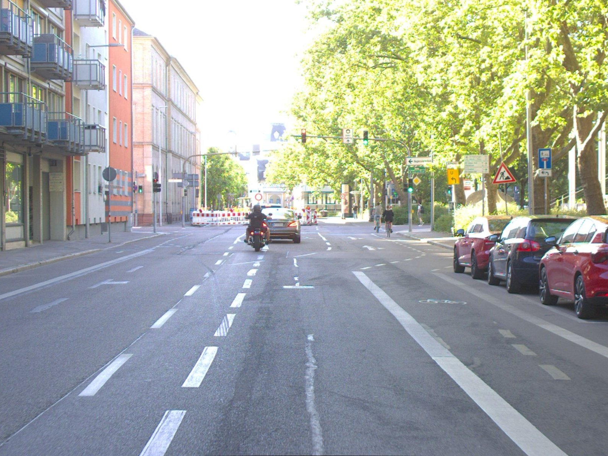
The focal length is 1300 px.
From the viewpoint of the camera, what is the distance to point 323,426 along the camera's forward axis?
9.18 meters

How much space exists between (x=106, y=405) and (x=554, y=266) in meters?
13.1

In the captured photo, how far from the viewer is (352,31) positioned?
2454 inches

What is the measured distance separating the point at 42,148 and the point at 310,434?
129ft

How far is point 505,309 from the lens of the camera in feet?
67.3

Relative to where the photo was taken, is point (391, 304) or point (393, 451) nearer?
point (393, 451)

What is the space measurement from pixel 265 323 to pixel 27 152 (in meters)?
29.0

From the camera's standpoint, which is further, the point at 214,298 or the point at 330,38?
the point at 330,38

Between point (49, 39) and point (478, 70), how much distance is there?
1728cm

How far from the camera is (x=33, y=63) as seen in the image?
46.1 metres

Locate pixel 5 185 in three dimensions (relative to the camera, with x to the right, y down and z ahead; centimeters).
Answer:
(-951, -136, 4146)

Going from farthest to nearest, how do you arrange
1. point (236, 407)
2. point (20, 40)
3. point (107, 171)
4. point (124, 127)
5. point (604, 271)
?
1. point (124, 127)
2. point (107, 171)
3. point (20, 40)
4. point (604, 271)
5. point (236, 407)

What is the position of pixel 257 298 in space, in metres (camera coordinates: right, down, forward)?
(-0.78, 1.18, 21.95)

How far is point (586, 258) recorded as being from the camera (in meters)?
19.2

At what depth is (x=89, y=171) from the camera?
189 feet

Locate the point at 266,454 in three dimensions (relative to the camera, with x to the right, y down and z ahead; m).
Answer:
(-0.24, 1.41, 8.18)

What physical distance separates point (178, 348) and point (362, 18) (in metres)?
49.4

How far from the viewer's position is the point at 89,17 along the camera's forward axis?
5533 cm

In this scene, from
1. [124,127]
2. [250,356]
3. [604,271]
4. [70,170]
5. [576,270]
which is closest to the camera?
[250,356]

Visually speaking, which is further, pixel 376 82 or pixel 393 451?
pixel 376 82

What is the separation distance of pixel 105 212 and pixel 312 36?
1294 centimetres

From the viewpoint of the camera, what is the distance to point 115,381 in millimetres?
11457

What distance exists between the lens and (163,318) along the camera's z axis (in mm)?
18027
